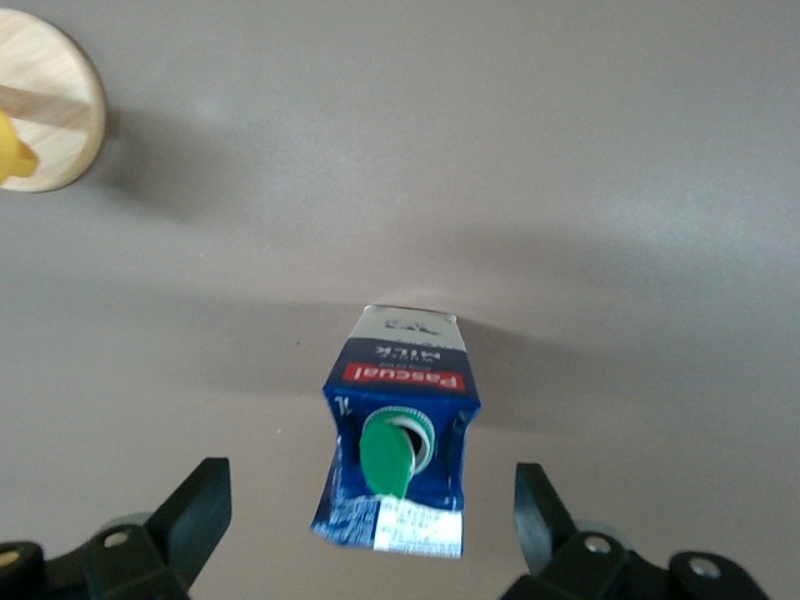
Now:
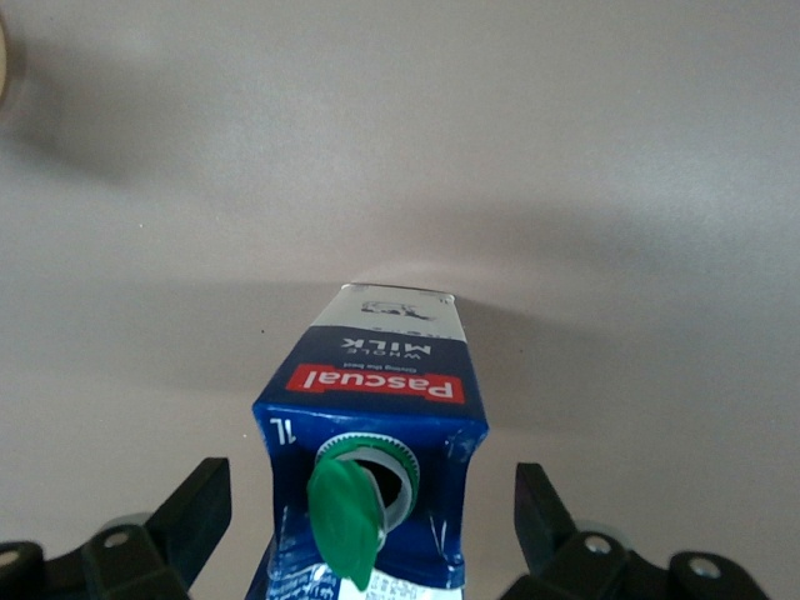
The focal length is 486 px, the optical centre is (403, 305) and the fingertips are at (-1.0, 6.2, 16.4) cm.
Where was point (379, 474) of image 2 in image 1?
[409, 432]
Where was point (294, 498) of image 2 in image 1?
[349, 450]
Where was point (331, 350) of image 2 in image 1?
[369, 354]
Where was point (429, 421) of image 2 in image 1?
[441, 401]
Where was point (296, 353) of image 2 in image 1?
[344, 355]
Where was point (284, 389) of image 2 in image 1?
[341, 379]
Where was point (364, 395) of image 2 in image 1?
[396, 384]
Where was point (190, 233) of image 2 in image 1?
[242, 261]
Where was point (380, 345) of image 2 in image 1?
[403, 352]
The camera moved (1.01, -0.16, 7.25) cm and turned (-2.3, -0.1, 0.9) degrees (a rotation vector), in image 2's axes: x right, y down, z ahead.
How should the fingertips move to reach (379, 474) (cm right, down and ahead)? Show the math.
Same point in image 1: (409, 432)
Lens distortion: small
With the camera's turn undone = (409, 432) rotated by (2.3, 0.1, -0.9) degrees = (412, 411)
Disparity in y = 411 − 474 = -63 px
Pixels from centre = 411 − 305 = 106 px
Depth = (focal length × move down − pixels from centre × move ahead) ÷ disparity = (486 × (-0.16) − 106 × 7.25) ÷ (-63) = (-77.76 − 768.5) ÷ (-63) = -846.26 ÷ (-63) = 13.4 cm
Right of the camera = (x − centre x) × depth ÷ focal length = (379 − 403) × 13.4 ÷ 486 = -0.7 cm
Down from the camera = (y − centre y) × depth ÷ focal length = (474 − 305) × 13.4 ÷ 486 = 4.7 cm
Offset = (right, down, depth) − fingertips = (-0.7, 4.7, 13.4) − (-1.0, 6.2, 16.4) = (0.3, -1.5, -3.0) cm
Between the fingers? maybe
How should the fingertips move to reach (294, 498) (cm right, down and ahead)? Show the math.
Same point in image 1: (349, 450)
Lens distortion: small
With the camera's turn undone = (349, 450) rotated by (2.3, 0.1, -0.9) degrees = (353, 430)
Disparity in y = 430 − 498 = -68 px
Pixels from centre = 430 − 305 = 125 px
Depth = (focal length × move down − pixels from centre × move ahead) ÷ disparity = (486 × (-0.16) − 125 × 7.25) ÷ (-68) = (-77.76 − 906.25) ÷ (-68) = -984.01 ÷ (-68) = 14.5 cm
Right of the camera = (x − centre x) × depth ÷ focal length = (294 − 403) × 14.5 ÷ 486 = -3.3 cm
Down from the camera = (y − centre y) × depth ÷ focal length = (498 − 305) × 14.5 ÷ 486 = 5.8 cm
Offset = (right, down, depth) − fingertips = (-3.3, 5.8, 14.5) − (-1.0, 6.2, 16.4) = (-2.3, -0.4, -1.9) cm
Between the fingers? maybe
